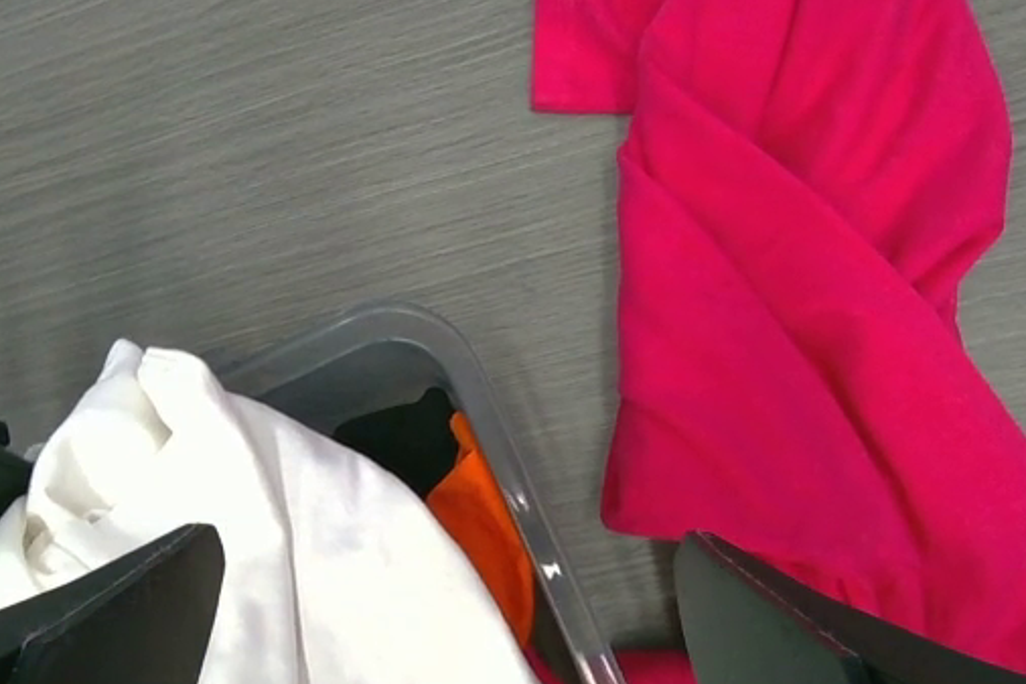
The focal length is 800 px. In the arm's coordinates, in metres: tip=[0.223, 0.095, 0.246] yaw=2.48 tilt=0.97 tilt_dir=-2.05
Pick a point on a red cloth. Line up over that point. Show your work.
Red cloth: pixel (816, 151)
Where the gripper would land: (551, 533)
Gap right in the picture ≈ 0.108 m
Gap up in the picture ≈ 0.166 m
Picture right, in the arm's axes = (cos(yaw), sin(yaw)) = (cos(2.48), sin(2.48)) = (-0.789, 0.614)
Picture up, in the arm's axes = (-sin(yaw), cos(yaw)) = (-0.614, -0.789)
Move = gap right × picture right + gap up × picture up = 0.108 × (-0.789, 0.614) + 0.166 × (-0.614, -0.789) = (-0.187, -0.065) m
Goal = tip + move = (0.223, 0.095) + (-0.187, -0.065) = (0.036, 0.030) m
Length of the move = √((-0.187)² + (-0.065)²) = 0.198 m
Lined up before the move (within 0.02 m)? 0.198 ≥ 0.02, so no
